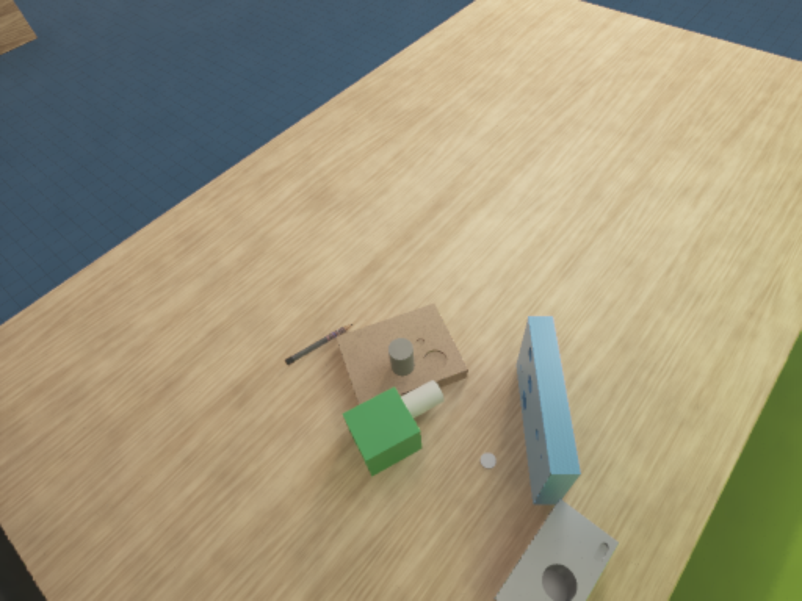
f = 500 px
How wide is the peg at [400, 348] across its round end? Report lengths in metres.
0.03 metres
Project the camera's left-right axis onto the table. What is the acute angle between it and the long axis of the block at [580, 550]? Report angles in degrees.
49 degrees
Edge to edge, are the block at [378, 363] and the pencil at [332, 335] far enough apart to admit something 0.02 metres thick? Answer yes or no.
No
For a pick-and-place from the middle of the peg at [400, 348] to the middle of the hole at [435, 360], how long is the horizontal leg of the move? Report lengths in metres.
0.04 metres
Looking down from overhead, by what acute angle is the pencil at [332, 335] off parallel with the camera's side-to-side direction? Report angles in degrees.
34 degrees
